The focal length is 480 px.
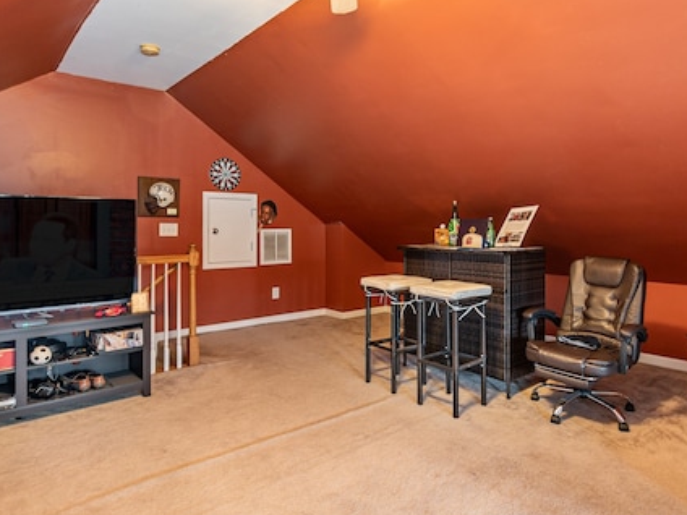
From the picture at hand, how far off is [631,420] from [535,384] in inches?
32.2

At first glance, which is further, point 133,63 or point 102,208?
point 133,63

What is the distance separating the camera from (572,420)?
287cm

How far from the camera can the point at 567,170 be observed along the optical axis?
3127 mm

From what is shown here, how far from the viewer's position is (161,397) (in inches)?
136

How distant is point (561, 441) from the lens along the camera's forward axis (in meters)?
2.59

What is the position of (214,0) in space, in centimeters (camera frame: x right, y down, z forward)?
(-76, -153, 291)

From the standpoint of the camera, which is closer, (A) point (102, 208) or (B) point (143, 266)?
(A) point (102, 208)

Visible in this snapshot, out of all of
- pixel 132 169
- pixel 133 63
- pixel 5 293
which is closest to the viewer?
pixel 5 293

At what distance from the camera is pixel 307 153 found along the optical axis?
15.5 ft

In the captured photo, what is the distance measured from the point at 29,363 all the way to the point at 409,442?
7.93 ft

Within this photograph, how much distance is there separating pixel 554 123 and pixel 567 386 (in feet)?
5.49

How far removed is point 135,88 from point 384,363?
360cm

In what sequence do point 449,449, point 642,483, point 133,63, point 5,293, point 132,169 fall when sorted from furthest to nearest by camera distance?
point 132,169 → point 133,63 → point 5,293 → point 449,449 → point 642,483

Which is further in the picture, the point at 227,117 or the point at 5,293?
the point at 227,117

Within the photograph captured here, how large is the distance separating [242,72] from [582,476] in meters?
3.67

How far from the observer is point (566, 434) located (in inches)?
105

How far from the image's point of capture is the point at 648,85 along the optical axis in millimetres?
2286

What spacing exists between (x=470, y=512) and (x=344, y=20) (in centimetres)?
270

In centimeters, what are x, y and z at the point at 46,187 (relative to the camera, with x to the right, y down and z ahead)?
(-265, -63, 446)

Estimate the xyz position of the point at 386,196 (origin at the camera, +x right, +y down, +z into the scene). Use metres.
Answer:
(0.44, -0.60, 4.74)

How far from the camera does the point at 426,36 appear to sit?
8.90ft

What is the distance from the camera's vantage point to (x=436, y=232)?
4011 millimetres
